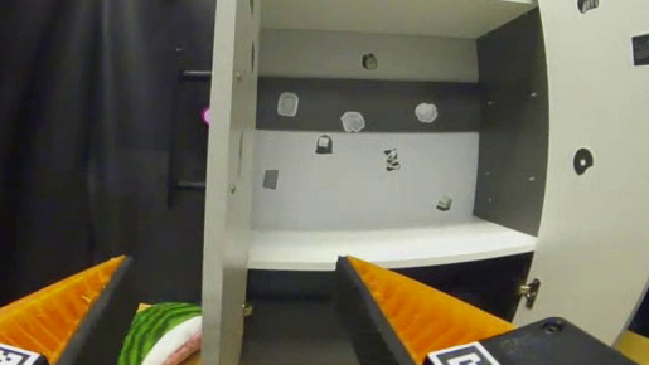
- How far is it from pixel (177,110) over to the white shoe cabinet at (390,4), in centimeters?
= 56.1
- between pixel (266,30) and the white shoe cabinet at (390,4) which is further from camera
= pixel (266,30)
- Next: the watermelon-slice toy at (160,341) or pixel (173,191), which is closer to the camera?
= watermelon-slice toy at (160,341)
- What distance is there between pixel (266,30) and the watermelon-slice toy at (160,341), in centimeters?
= 70.7
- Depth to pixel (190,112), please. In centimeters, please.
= 88.6
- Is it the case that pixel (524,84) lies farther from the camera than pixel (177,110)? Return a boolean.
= false
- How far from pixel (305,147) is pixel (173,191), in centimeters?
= 35.5
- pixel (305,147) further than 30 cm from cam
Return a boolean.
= true
